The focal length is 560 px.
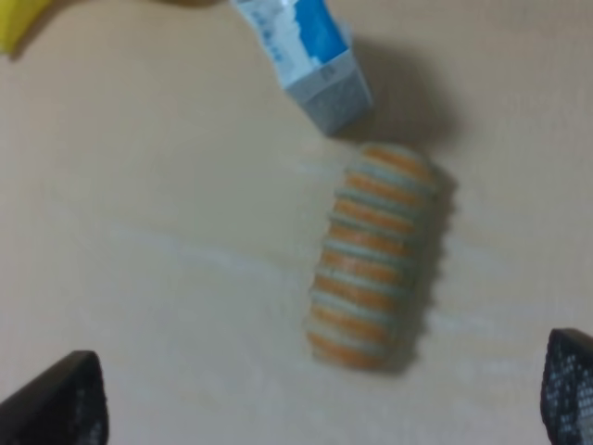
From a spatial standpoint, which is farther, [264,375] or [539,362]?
[264,375]

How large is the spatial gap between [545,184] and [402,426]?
7.27 inches

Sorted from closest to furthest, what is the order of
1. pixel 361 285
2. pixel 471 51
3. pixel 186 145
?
pixel 361 285 → pixel 471 51 → pixel 186 145

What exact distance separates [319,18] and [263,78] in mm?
143

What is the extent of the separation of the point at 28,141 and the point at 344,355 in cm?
30.7

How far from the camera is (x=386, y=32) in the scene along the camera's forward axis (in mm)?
405

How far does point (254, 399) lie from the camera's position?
0.401 metres

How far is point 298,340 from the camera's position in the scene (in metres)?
0.398

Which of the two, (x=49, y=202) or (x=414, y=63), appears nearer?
(x=414, y=63)

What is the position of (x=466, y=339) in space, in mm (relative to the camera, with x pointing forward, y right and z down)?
(374, 111, 76)

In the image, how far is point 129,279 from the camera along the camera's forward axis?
0.431m

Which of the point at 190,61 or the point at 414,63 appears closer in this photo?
the point at 414,63

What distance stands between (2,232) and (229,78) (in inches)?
8.73

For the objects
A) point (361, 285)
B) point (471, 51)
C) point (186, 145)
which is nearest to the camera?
point (361, 285)

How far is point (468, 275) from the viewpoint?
1.238 feet

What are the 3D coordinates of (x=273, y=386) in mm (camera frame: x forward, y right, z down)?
(399, -17, 114)

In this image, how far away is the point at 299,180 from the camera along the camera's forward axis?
409 mm

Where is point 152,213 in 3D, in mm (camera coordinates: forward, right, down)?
(431, -111, -8)

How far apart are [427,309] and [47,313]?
0.289m

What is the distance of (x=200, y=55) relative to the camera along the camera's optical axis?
0.436 meters

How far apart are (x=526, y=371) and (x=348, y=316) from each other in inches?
4.76

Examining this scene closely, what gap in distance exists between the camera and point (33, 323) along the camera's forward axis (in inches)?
17.54

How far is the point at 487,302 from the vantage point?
0.373 m
